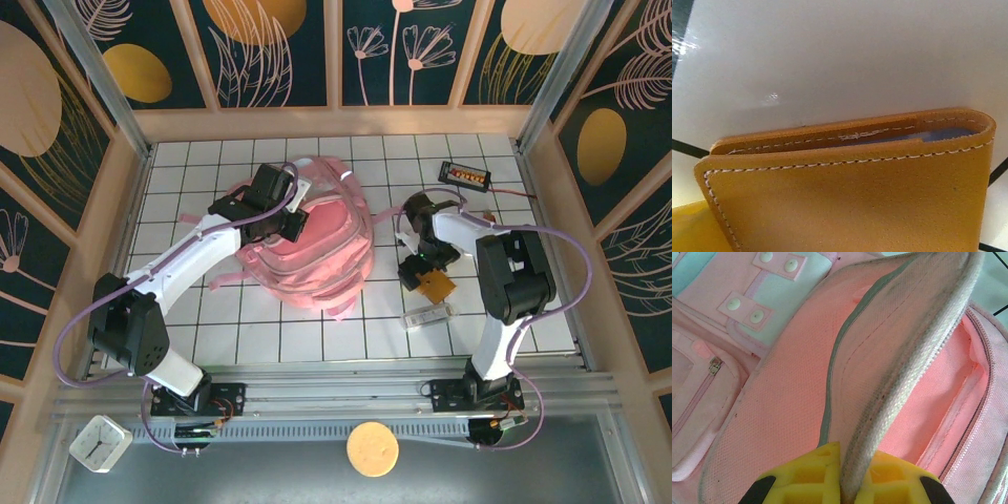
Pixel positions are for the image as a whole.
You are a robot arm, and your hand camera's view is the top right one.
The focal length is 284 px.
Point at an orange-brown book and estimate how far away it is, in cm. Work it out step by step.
Location: (855, 200)
Edges: (700, 190), (985, 190)
Span in pixels = 985 - 700 = 285 px
Actual span ≈ 7.4 cm
Depth = focal length × actual span / span in pixels = 284 × 7.4 / 285 = 7.4 cm
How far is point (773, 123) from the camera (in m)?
0.077
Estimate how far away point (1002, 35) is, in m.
0.069
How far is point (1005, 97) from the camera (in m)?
0.079
